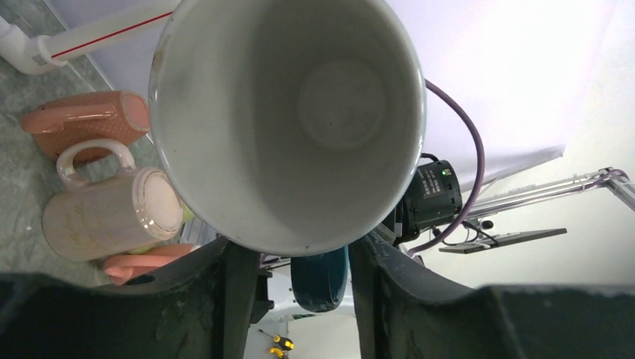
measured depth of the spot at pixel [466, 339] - 1.3 in
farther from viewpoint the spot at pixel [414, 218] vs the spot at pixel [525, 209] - the spot at pixel [525, 209]
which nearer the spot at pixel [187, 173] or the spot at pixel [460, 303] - the spot at pixel [460, 303]
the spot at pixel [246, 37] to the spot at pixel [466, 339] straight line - 4.2 in
